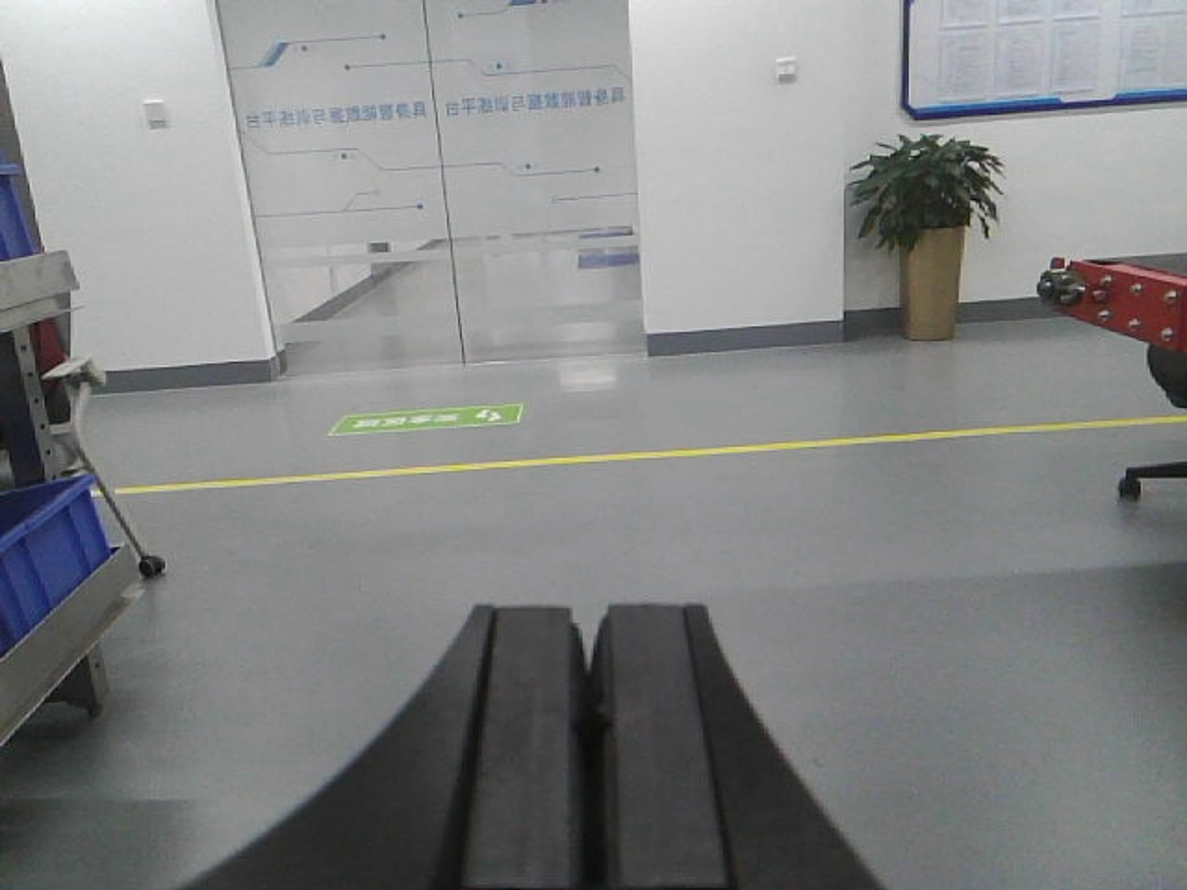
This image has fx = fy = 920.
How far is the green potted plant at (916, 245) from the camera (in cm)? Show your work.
True span ≈ 92.0 cm
Edge pixels: (905, 335), (932, 133)
Apparent span = √((932 - 905)² + (335 - 133)²) = 204 px
Depth = focal length × true span / apparent span = 920 × 92.0 / 204 = 414.9 cm
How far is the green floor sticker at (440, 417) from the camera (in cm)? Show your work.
True span ≈ 73.9 cm
Edge pixels: (334, 425), (524, 412)
Apparent span = √((524 - 334)² + (425 - 412)²) = 190 px
Depth = focal length × true span / apparent span = 920 × 73.9 / 190 = 357.8 cm
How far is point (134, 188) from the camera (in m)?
4.014
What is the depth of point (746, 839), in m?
0.079
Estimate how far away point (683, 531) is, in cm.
238.7
